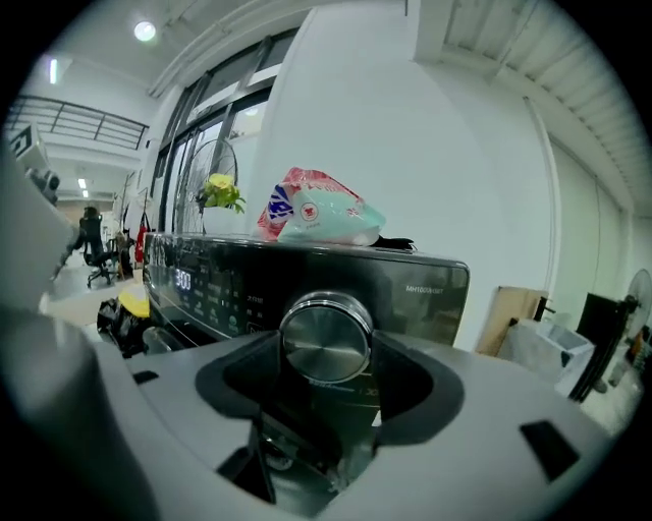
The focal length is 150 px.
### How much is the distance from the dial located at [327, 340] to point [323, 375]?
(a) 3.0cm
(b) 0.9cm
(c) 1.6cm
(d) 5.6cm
a

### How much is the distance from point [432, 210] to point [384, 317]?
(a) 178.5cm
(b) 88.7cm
b

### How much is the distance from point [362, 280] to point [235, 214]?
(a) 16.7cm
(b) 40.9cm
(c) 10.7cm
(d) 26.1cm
b

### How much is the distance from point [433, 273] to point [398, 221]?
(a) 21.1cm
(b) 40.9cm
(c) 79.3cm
c

